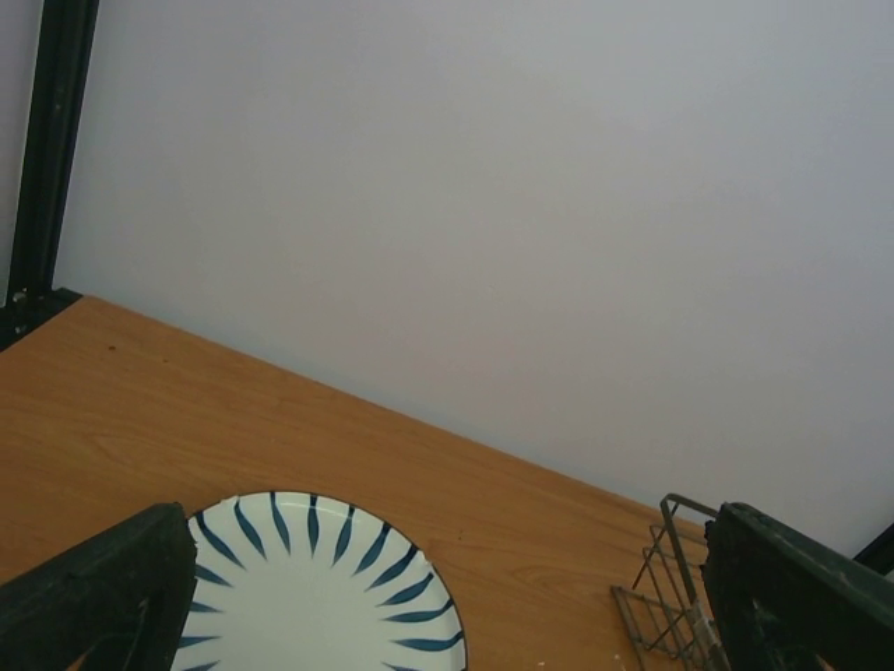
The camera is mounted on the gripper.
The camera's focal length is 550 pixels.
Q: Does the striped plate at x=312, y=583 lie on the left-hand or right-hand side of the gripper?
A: left
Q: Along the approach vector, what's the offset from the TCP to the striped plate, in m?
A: It's 0.183 meters.
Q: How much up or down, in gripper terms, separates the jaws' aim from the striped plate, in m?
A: Target offset 0.224 meters down.
